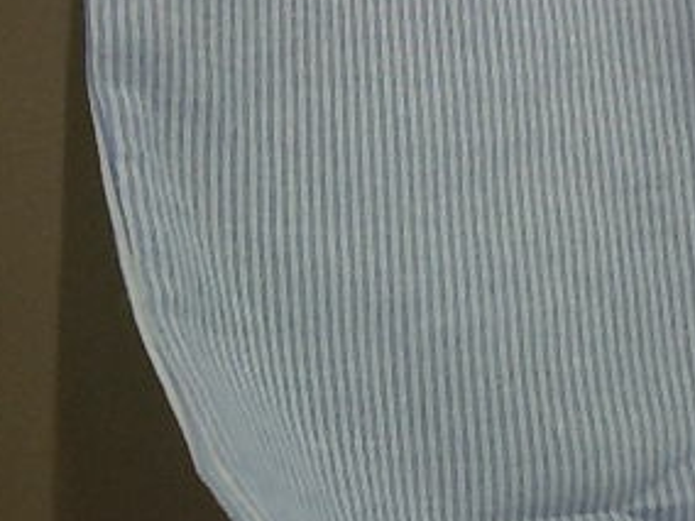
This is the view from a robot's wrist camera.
### How far does the camera sit from pixel (133, 55)?
Around 23.0 cm

### need distance pixel (133, 55) to pixel (683, 106)
Around 11.6 cm

### How far off is pixel (1, 483) from whoever took this picture?
Around 20.7 cm

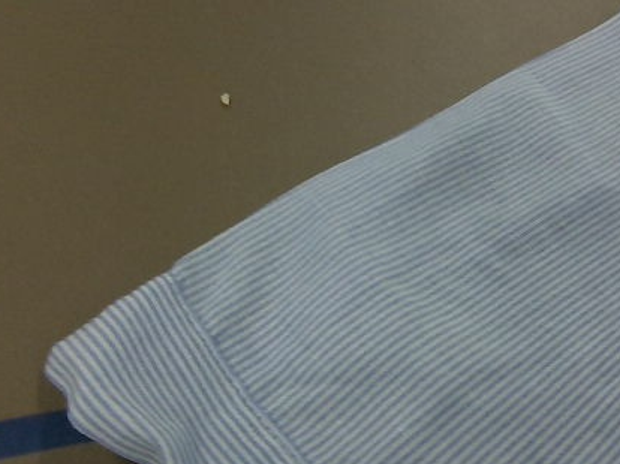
### How far does the camera sit from pixel (33, 231)?
Around 22.0 cm

### need distance pixel (357, 98) to pixel (6, 404)
Around 15.7 cm

### How far off is pixel (421, 282) from whoever took this picture?
Around 22.1 cm

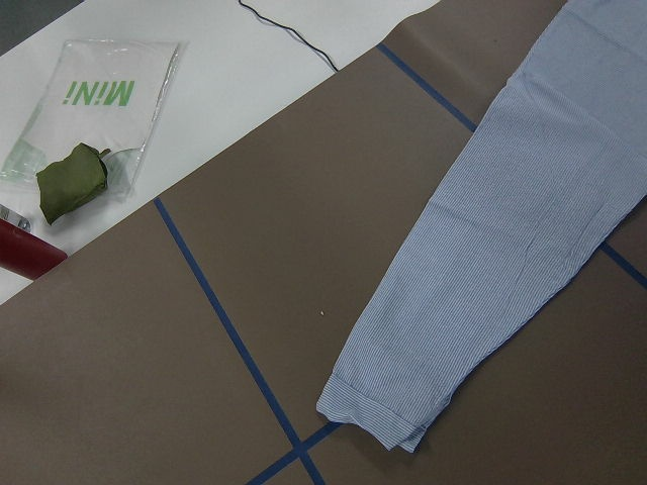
### How far does the camera sit from pixel (262, 464)?
Around 50.8 cm

### need distance pixel (262, 464) to pixel (206, 429)
Around 7.6 cm

### How far off is pixel (206, 429) from whoever took this picture?
Around 53.4 cm

